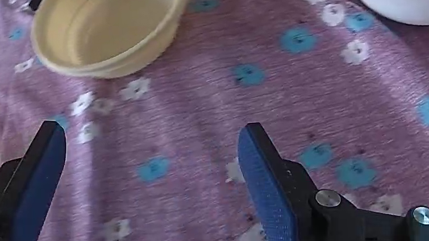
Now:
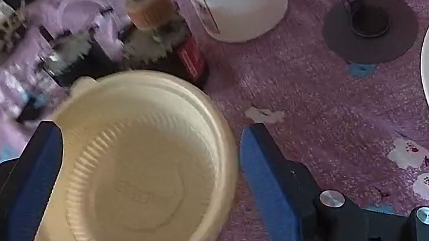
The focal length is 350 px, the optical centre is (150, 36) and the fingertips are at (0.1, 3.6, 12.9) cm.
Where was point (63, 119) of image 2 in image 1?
out of view
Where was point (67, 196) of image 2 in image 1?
[67, 32]
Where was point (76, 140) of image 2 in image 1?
out of view
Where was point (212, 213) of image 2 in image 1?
[168, 15]
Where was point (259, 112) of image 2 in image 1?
out of view
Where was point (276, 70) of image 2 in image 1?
out of view
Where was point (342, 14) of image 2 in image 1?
out of view
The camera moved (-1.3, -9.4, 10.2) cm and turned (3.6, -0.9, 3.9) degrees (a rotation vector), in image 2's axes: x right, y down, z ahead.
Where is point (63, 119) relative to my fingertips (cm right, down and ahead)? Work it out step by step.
Match in image 1: out of view, so can't triangulate
Depth by eye: about 24.8 cm
Right of the camera: about -6.4 cm
Down from the camera: about 6.1 cm
Offset = (right, down, depth) - fingertips = (-6.4, 6.1, 24.8) - (0.1, 3.6, 12.9) = (-6.5, 2.5, 11.9) cm
Would the fingertips close on that exact spot? no
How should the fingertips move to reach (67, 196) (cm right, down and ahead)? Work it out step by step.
Match in image 1: (67, 32)
Lens distortion: too large to triangulate
Depth by eye: about 23.2 cm
Right of the camera: about -6.1 cm
Down from the camera: about 11.7 cm
Offset = (right, down, depth) - fingertips = (-6.1, 11.7, 23.2) - (0.1, 3.6, 12.9) = (-6.2, 8.1, 10.3) cm
Would the fingertips close on that exact spot? no
